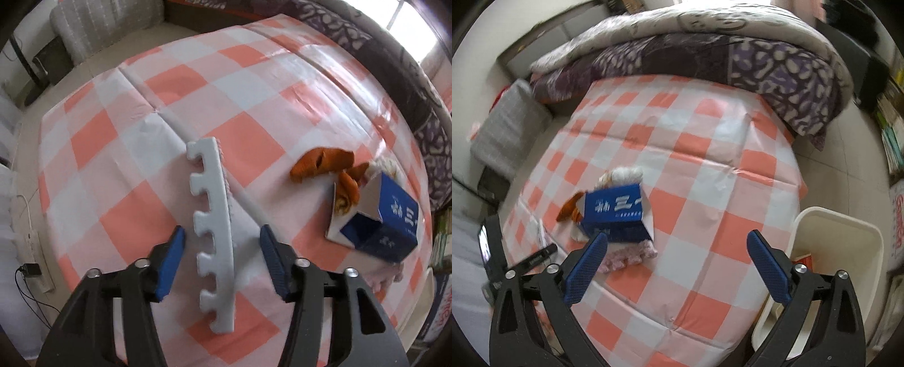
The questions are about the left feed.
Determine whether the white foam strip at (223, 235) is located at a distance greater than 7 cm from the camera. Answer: Yes
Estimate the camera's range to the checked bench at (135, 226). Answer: Approximately 12.0 cm
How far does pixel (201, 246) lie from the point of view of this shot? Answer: Approximately 12.0 cm
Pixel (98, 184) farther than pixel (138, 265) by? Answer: Approximately 5.6 cm
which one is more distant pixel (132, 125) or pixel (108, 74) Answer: Pixel (108, 74)
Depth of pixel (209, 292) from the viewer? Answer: Approximately 10.8 cm
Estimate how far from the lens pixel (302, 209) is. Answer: Approximately 13.4 cm
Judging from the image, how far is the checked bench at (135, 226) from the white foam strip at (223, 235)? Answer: Approximately 6.8 cm
